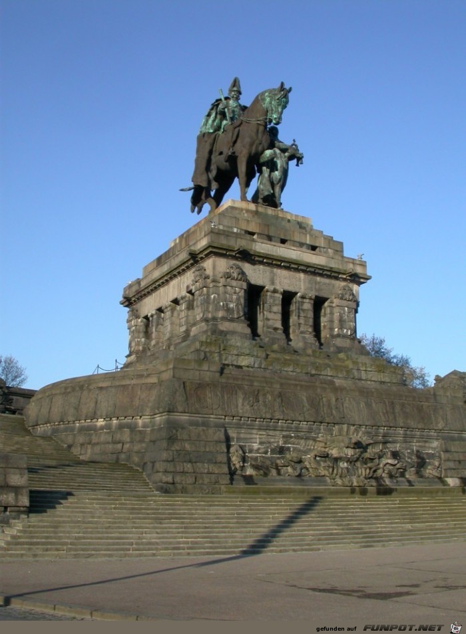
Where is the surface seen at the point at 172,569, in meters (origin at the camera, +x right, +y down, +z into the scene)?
(-1.06, 4.47, 12.87)

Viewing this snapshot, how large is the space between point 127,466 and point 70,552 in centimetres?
816

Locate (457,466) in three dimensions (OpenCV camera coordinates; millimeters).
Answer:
(8515, 5689, 27641)

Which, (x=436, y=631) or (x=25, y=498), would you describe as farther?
(x=25, y=498)

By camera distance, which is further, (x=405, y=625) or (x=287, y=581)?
(x=287, y=581)

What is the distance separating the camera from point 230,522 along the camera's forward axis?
17859 millimetres

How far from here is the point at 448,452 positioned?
27.6m

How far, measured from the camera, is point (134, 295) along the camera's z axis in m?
35.8

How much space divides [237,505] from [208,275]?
12041 millimetres

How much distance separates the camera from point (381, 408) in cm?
2655

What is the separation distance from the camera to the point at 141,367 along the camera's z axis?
96.9 feet

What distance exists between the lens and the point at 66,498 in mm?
17312

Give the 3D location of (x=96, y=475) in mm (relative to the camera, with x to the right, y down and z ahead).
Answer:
(-3936, 4568, 20984)

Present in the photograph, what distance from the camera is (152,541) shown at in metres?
15.7

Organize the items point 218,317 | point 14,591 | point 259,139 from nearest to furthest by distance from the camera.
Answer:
point 14,591 < point 218,317 < point 259,139

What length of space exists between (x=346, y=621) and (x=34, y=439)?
19.4m

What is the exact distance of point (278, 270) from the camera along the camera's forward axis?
3105 centimetres

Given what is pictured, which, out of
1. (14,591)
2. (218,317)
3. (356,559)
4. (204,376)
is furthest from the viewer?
(218,317)

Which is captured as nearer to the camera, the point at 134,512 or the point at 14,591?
the point at 14,591

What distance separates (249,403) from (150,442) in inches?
138

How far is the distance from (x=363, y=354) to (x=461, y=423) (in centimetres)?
502

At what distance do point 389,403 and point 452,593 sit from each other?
17104 mm

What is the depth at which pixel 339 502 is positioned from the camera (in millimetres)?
21453
